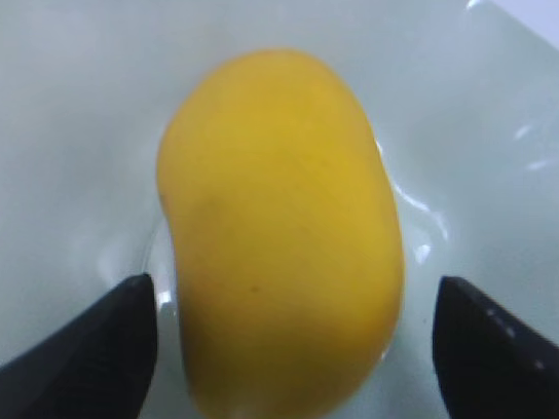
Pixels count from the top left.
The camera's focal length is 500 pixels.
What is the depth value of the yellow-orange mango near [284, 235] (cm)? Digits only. 11.3
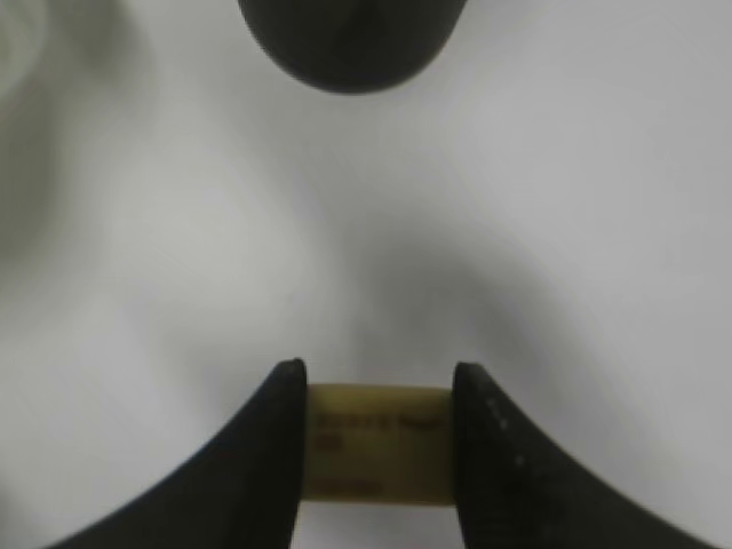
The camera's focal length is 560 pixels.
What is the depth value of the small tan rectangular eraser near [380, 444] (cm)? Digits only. 10.9
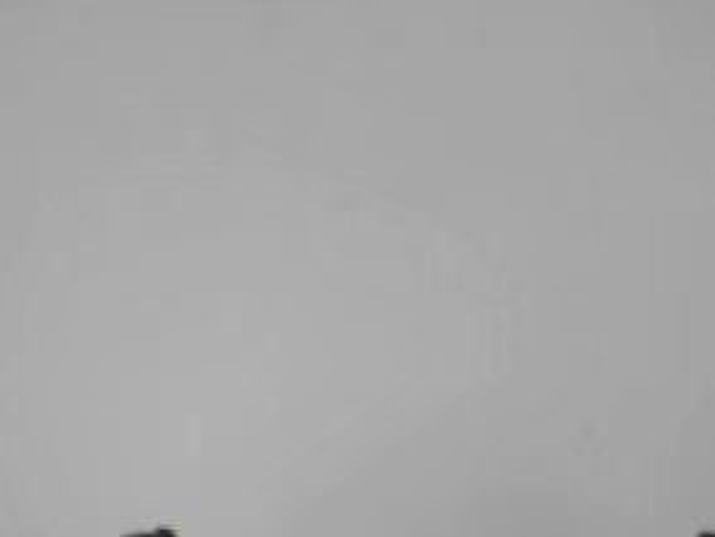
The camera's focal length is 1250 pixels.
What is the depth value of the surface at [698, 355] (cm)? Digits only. 34.7
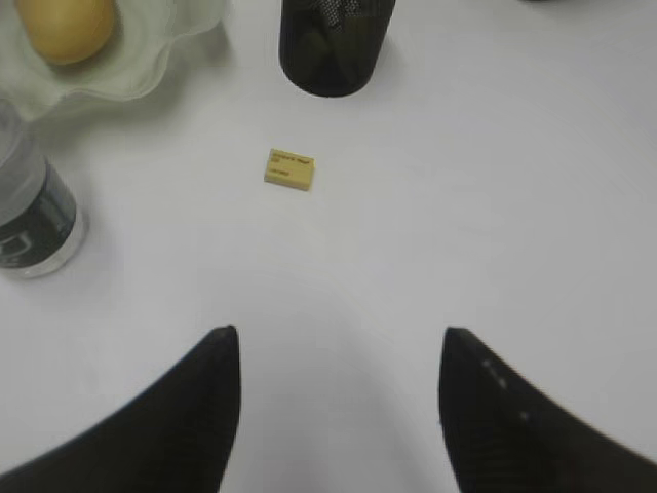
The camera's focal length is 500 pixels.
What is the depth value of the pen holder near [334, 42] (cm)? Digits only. 33.9
